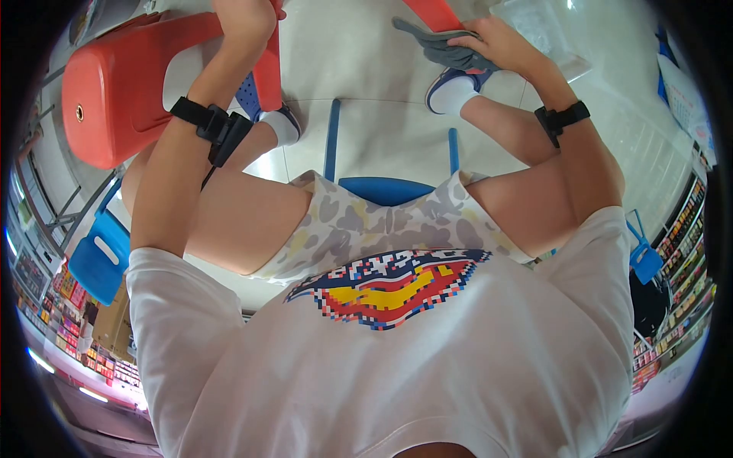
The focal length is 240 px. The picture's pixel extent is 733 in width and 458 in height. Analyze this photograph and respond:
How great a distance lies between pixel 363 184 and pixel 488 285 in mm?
319

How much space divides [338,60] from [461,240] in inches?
22.34

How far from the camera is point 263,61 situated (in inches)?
9.95

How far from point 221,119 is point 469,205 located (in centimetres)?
36.3

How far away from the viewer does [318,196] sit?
38.3 centimetres

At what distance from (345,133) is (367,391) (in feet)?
2.248

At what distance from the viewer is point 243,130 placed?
0.248 meters

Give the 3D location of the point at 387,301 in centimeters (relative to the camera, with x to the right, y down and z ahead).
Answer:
(2.3, 7.7, 22.7)

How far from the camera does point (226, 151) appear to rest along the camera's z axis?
9.51 inches

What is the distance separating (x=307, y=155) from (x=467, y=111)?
52.2 cm

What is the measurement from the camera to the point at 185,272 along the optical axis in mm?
192

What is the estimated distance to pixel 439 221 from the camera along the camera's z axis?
14.73 inches

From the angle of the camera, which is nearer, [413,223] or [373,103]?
[413,223]

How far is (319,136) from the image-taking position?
2.296ft

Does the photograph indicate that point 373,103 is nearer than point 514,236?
No

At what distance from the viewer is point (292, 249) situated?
340 millimetres

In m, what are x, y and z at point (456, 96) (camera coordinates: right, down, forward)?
(0.261, -0.368, 0.559)

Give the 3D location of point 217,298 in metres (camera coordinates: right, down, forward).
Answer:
(-0.166, 0.082, 0.215)

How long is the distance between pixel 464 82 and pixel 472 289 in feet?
1.840

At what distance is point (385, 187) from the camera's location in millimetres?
458
